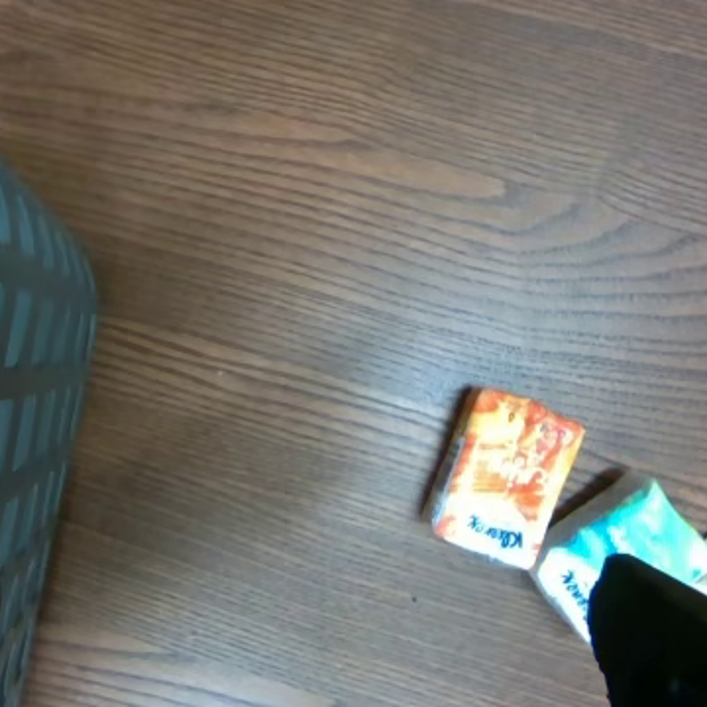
[request] What's the biggest dimension of the orange pack?
[reply] About 7.7cm.
[request] Can I get the width of the orange pack?
[reply] About 5.4cm.
[request] Estimate depth: the orange pack.
[reply] About 30.5cm.
